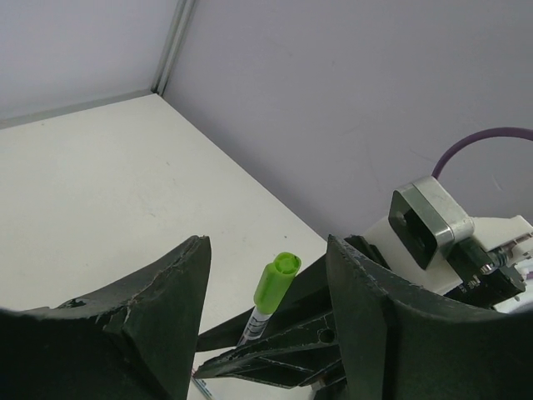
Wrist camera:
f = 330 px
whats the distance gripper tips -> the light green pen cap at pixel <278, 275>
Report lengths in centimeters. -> 1.5
